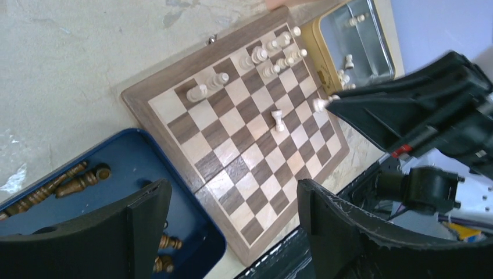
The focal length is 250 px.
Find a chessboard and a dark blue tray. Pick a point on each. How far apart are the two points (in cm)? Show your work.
Chessboard: at (242, 162), depth ≈ 34.9 cm
Dark blue tray: at (131, 151), depth ≈ 29.0 cm
Gap in the image plane ≈ 12.9 cm
Depth gap = 34.9 - 29.0 = 5.9 cm
Straight-line distance = √(gap in the image plane² + depth gap²) = √(12.9² + 5.9²) = 14.2 cm
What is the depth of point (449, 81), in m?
0.214
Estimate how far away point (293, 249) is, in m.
0.432
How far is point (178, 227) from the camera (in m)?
0.322
